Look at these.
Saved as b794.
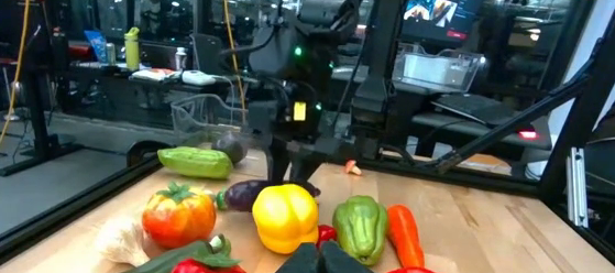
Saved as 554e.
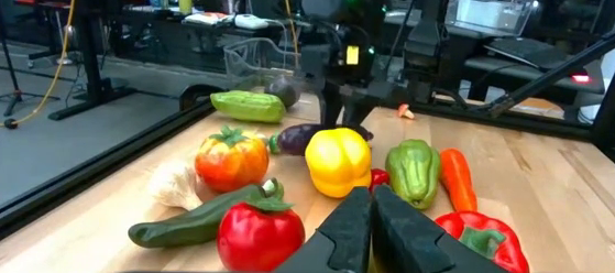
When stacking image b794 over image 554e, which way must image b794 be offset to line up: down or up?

up

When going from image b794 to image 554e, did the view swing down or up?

down

